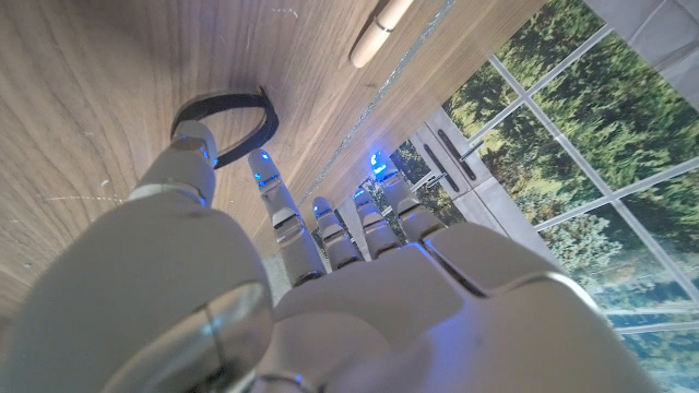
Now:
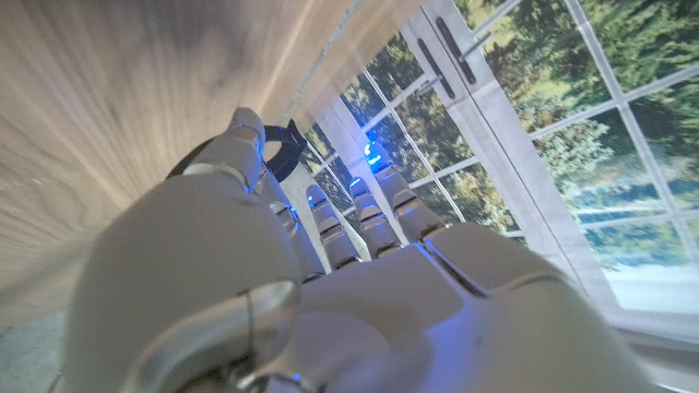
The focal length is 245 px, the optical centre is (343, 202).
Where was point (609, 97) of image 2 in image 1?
[601, 194]
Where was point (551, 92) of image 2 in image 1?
[545, 188]
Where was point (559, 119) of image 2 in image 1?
[560, 213]
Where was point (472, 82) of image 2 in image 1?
[473, 178]
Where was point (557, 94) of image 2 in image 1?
[552, 190]
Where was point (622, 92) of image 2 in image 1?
[610, 190]
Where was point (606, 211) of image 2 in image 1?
[638, 312]
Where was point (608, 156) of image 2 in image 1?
[619, 250]
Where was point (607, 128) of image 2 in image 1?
[608, 222]
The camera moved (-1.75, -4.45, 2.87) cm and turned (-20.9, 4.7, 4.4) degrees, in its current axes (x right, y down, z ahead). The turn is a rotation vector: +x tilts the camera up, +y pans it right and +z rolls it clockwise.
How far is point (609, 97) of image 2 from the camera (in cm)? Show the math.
Same point in image 1: (601, 194)
Lens distortion: small, but non-square pixels can throw off triangulation
Depth ≈ 35.2 cm
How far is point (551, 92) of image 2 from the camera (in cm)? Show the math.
Same point in image 1: (545, 188)
Lens distortion: small, but non-square pixels can throw off triangulation
Depth ≈ 38.9 cm
